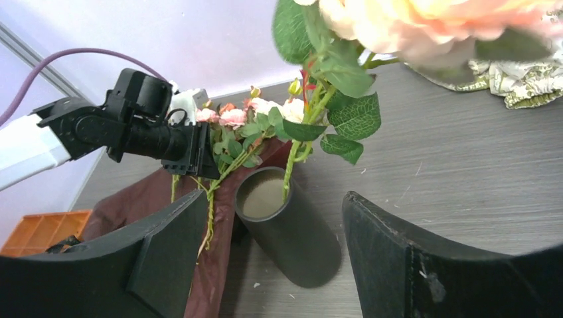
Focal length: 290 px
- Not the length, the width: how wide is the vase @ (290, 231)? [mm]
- About 80mm
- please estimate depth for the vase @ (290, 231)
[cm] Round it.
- About 31cm
